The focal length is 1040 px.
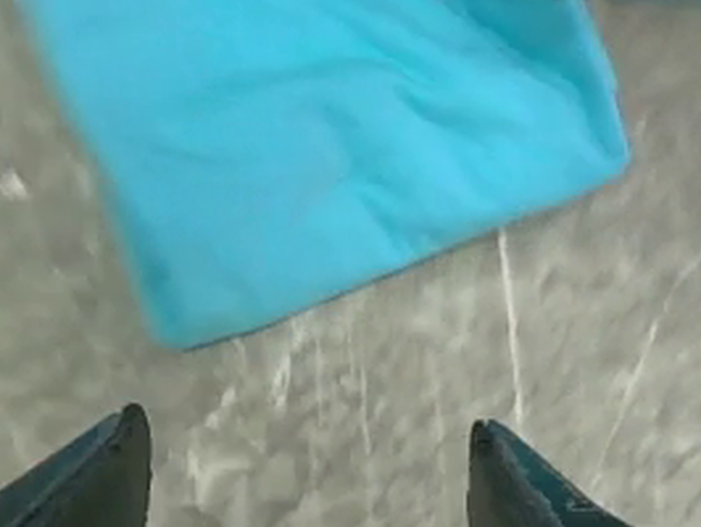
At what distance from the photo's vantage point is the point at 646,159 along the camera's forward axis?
51.8cm

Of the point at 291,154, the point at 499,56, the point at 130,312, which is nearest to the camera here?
the point at 130,312

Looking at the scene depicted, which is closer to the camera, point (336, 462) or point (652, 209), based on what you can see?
point (336, 462)

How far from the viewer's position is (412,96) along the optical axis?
0.431m

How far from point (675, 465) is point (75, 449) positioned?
399 millimetres

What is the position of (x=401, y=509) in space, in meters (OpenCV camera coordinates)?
(0.020, 0.098, 0.406)

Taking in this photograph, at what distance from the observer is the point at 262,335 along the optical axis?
400mm

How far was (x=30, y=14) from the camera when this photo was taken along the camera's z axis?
1.298 feet

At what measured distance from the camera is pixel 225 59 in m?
0.410

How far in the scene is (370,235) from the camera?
1.368 ft

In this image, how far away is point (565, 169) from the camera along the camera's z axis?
17.84 inches

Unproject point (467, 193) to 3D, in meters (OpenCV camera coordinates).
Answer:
(0.049, -0.029, 0.432)

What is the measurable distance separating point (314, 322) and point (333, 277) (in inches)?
0.76

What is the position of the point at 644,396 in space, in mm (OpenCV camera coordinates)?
(136, 62, 476)

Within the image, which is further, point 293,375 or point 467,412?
point 467,412

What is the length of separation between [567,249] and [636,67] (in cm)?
11.7

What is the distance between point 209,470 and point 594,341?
0.193m

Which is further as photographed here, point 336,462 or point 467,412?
point 467,412

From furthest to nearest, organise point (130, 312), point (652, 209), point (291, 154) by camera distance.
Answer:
point (652, 209) → point (291, 154) → point (130, 312)

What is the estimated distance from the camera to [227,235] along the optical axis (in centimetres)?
39.6

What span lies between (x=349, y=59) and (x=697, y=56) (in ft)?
0.747

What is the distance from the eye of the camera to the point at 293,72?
41.8cm

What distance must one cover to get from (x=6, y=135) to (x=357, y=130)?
136 mm
